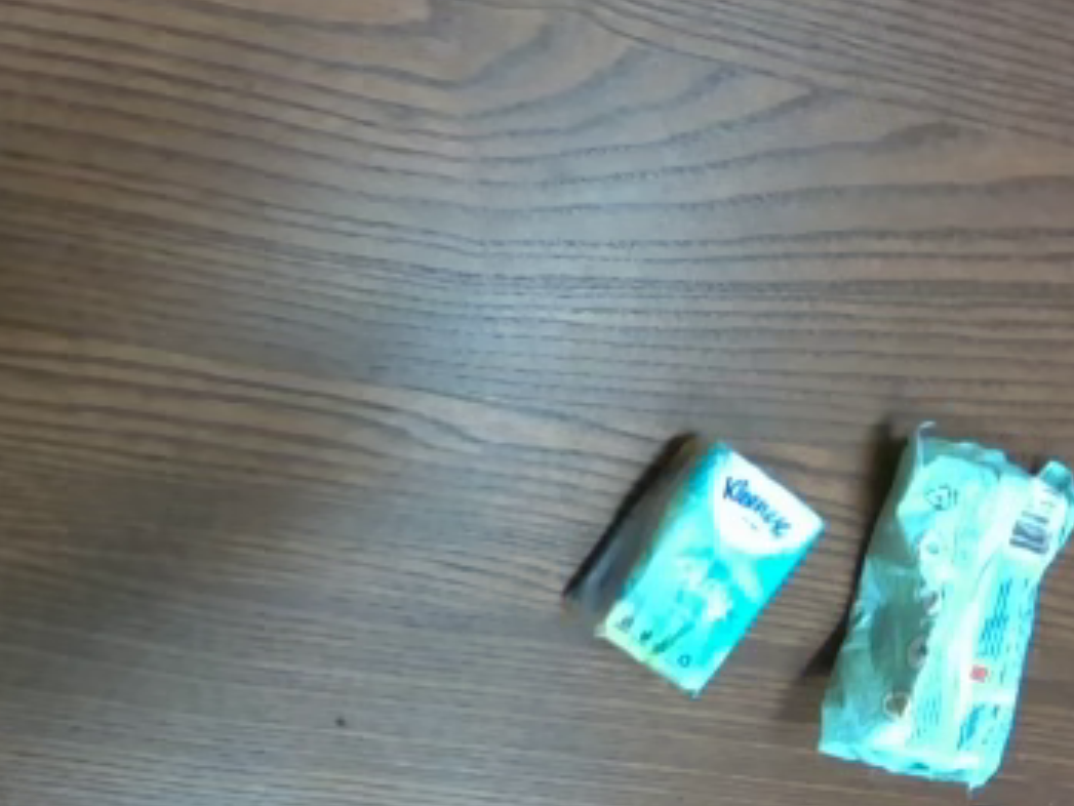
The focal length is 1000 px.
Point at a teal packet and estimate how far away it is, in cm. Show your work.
Position in the image: (977, 521)
Edges: (898, 769), (999, 453)
Span in pixels = sqrt((999 - 898)**2 + (769 - 453)**2) = 332 px
Physical span ~ 11.5 cm
Distance from the camera = focal length * physical span / span in pixels = 1000 * 11.5 / 332 = 34.6 cm
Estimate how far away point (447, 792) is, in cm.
35.7
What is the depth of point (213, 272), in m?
0.31
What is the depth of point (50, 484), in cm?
31.5
